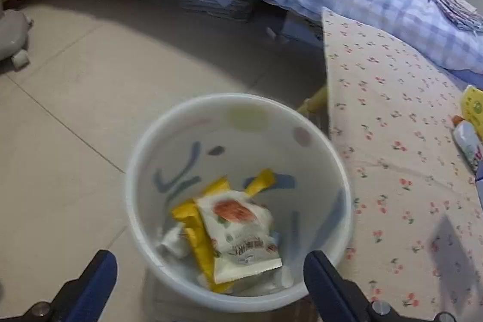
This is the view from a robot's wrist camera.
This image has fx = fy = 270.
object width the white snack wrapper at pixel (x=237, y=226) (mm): 60
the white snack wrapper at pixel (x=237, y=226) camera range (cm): 25.5
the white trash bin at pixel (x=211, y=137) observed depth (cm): 27.9
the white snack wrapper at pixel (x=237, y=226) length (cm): 9.0
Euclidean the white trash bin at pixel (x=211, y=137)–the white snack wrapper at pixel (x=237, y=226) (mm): 97
